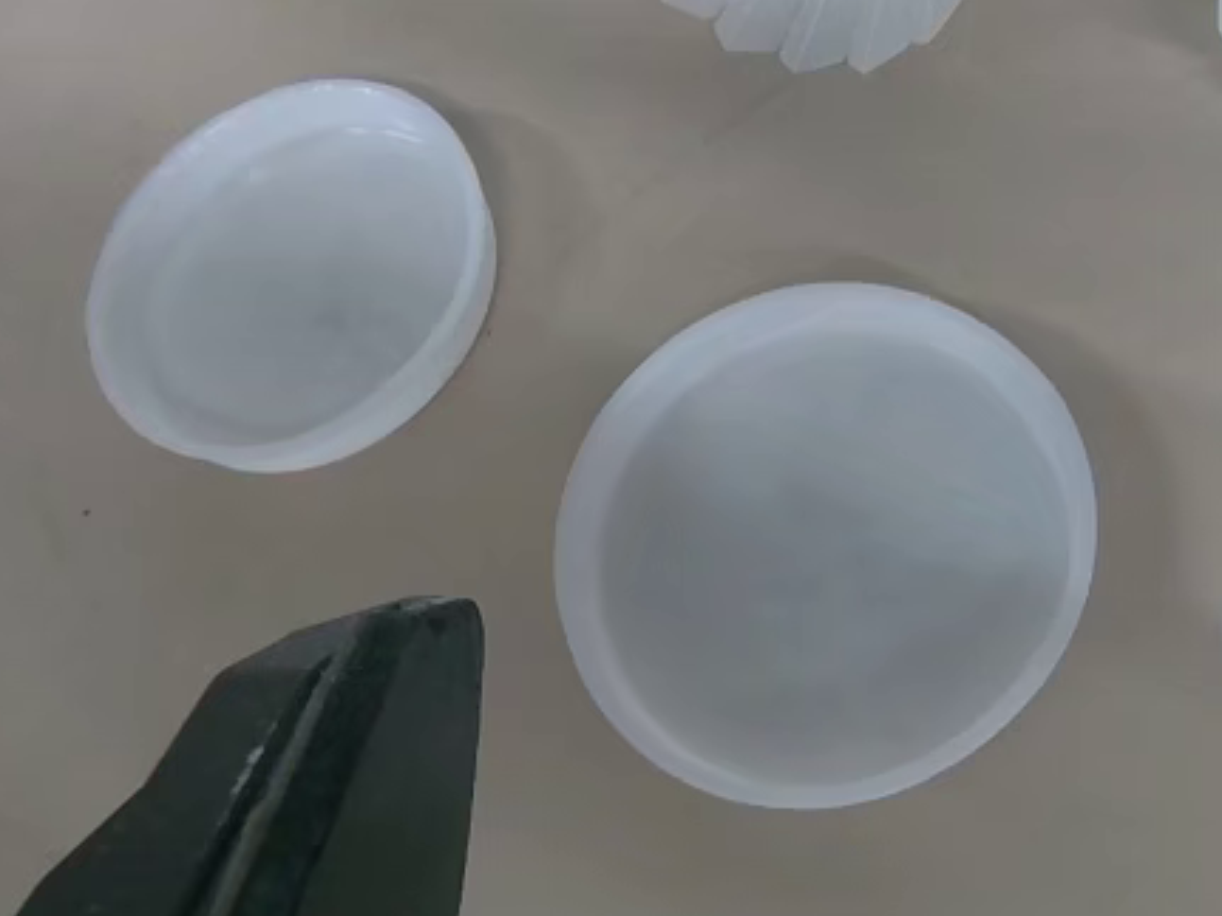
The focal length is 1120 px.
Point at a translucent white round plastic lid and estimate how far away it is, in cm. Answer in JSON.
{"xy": [826, 548], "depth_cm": 12.7}
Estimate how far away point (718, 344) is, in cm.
13.7
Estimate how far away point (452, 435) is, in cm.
14.9
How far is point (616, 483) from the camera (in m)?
0.136
